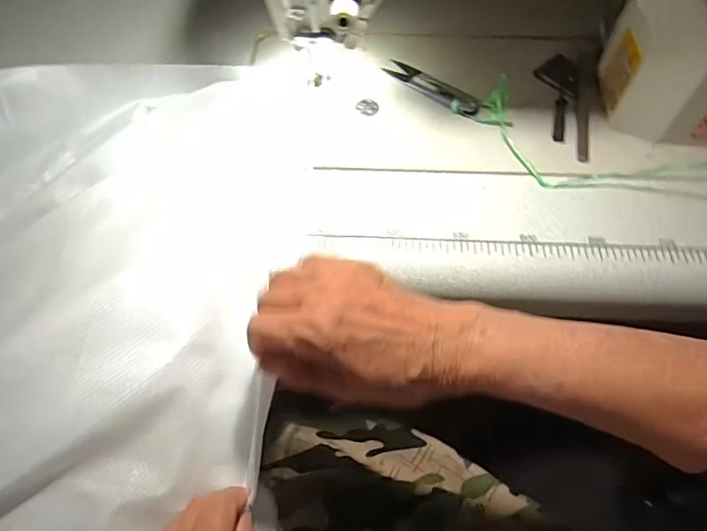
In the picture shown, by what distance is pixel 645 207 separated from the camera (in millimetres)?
379

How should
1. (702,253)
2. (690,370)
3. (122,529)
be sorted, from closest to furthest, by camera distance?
(690,370) < (122,529) < (702,253)

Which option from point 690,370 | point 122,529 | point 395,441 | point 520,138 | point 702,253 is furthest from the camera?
point 395,441

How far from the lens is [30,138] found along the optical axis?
38.8 cm

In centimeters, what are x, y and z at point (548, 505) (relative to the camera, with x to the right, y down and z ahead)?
(19.8, 24.3, 50.6)

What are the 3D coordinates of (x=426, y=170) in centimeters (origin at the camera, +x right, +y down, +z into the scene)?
(6.1, -7.9, 42.0)

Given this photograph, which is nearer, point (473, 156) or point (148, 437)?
point (148, 437)

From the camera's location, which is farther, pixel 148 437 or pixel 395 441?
pixel 395 441

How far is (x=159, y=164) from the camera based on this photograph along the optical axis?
0.37 m

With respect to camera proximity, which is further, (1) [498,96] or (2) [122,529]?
(1) [498,96]

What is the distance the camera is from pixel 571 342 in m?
0.27

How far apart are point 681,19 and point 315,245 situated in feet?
1.00

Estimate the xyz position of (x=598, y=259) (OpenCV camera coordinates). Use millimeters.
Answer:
(176, -4, 359)

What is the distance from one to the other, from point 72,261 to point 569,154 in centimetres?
38.0

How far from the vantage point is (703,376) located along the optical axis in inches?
9.53

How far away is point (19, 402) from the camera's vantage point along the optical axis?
0.29 metres

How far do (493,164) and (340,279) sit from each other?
19.5 centimetres

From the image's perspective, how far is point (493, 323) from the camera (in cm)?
27.7

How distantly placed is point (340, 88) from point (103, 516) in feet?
1.21

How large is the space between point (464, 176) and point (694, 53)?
0.581 ft

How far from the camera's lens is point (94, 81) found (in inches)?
15.97

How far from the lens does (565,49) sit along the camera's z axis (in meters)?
0.46

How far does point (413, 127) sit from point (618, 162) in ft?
0.56
